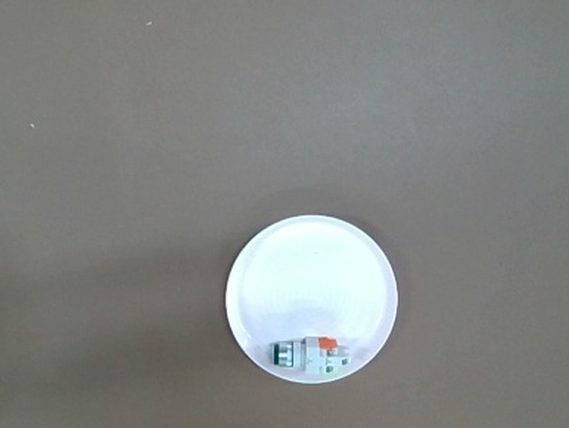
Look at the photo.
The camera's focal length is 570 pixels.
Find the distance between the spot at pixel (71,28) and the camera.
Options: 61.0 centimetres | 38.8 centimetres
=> 61.0 centimetres
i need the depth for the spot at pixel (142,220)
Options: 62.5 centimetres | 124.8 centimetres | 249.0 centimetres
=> 62.5 centimetres
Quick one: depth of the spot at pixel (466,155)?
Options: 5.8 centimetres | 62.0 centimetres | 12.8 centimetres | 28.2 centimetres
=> 62.0 centimetres
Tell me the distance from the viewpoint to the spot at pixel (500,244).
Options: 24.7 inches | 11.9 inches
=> 24.7 inches
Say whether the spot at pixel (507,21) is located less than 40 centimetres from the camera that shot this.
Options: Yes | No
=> No
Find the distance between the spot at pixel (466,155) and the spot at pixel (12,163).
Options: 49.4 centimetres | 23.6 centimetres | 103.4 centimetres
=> 49.4 centimetres
